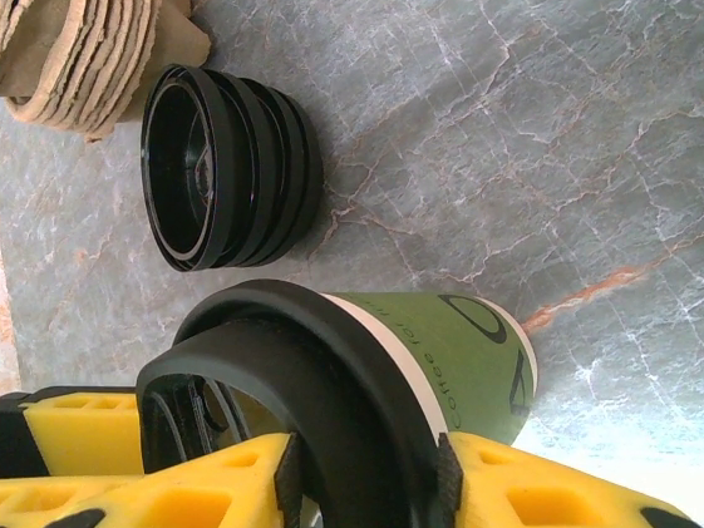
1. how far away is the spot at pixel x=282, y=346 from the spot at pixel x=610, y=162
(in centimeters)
Approximately 13.4 cm.
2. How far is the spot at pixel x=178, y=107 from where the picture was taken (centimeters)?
Approximately 23.2 cm.
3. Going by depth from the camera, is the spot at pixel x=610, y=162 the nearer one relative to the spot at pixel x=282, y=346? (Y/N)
N.
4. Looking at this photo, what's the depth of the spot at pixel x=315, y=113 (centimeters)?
Approximately 24.7 cm.
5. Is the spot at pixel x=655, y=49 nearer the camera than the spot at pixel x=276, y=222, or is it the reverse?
The spot at pixel x=655, y=49.
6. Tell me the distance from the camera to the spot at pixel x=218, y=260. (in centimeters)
Approximately 22.2 cm.
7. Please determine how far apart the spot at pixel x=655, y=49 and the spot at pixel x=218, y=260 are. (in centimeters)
Approximately 18.5 cm.
